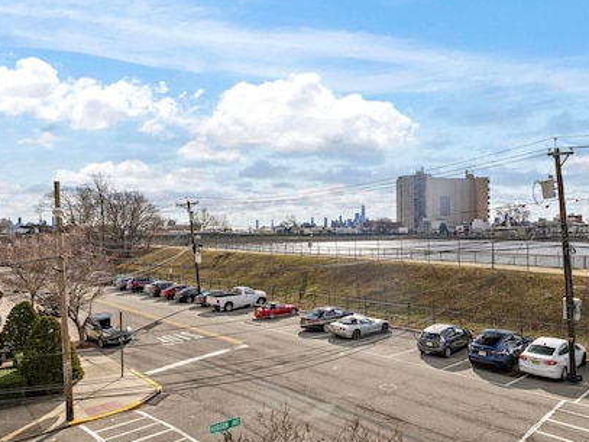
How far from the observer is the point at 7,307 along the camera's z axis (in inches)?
1607

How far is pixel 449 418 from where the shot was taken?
14.0 metres

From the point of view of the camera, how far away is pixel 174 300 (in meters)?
41.0

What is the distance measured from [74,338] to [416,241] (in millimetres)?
52327

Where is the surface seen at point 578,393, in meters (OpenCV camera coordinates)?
(10.60, 6.47, 16.23)

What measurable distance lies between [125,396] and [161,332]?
11.5 m

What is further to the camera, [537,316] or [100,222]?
[100,222]

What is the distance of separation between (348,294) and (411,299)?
20.4 ft

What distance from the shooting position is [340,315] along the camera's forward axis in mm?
27457

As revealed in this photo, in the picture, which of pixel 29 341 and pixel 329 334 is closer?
pixel 29 341

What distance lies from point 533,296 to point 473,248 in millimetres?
14749

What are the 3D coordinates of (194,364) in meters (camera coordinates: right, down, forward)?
(-4.63, 6.75, 21.22)

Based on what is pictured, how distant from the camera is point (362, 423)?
13574 millimetres

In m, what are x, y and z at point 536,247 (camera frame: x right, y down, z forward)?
(21.91, 2.44, 39.71)

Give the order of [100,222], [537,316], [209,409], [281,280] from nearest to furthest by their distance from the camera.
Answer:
[209,409]
[537,316]
[281,280]
[100,222]

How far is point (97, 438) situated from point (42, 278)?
18949mm

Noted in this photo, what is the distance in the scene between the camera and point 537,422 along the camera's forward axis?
1362cm

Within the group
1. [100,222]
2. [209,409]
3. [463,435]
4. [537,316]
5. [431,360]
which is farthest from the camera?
[100,222]

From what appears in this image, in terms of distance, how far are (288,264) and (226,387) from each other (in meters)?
31.8

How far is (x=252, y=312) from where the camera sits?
1358 inches

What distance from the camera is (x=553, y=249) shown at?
50.9 m

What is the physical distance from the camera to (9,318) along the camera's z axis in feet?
73.2

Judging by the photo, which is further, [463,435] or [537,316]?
[537,316]
